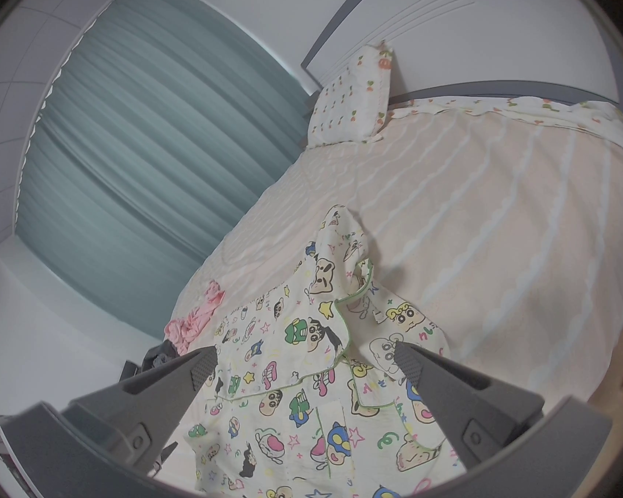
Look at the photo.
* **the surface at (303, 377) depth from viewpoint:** 10 inches.
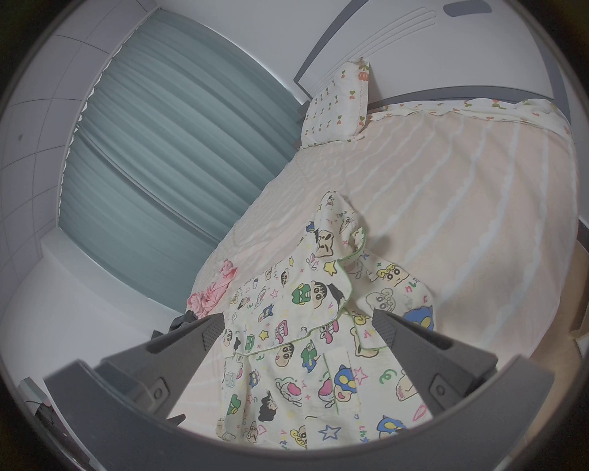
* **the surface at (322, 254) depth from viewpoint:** 9 inches.
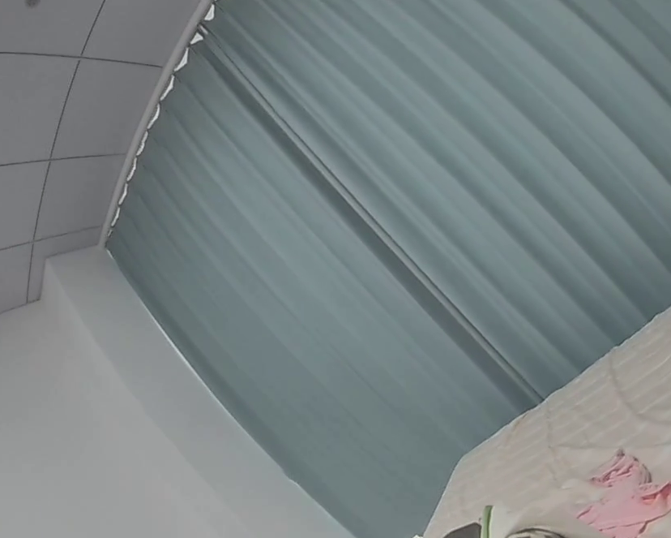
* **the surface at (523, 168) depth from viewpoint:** 57 inches.
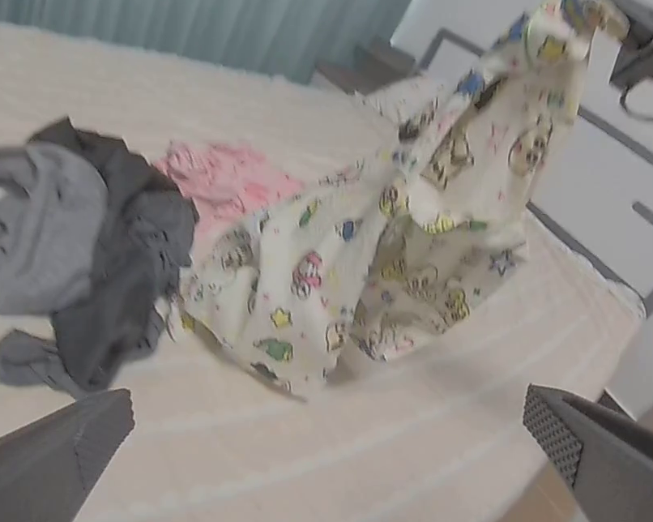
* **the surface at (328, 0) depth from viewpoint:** 66 inches.
